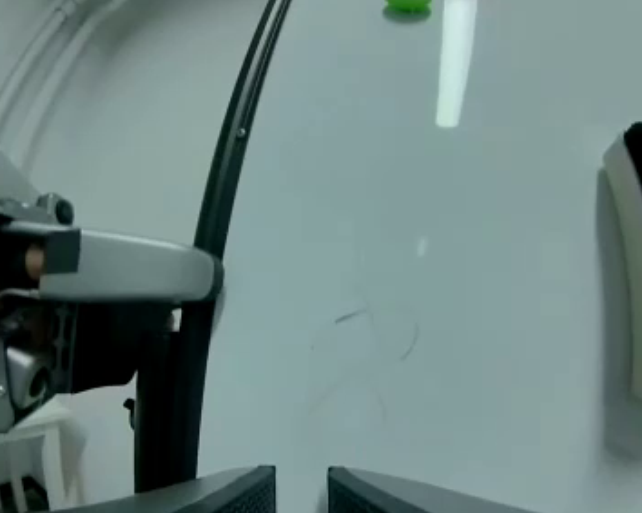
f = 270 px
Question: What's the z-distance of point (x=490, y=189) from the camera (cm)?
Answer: 12.3 centimeters.

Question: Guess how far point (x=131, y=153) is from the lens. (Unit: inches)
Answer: 35.3 inches.

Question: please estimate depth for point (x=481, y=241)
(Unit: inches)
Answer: 4.6 inches.

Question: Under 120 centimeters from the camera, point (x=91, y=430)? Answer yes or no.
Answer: Yes.

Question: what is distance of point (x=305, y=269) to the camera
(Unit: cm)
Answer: 12.3 centimeters.

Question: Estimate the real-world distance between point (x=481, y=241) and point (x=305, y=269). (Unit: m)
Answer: 0.081 meters.

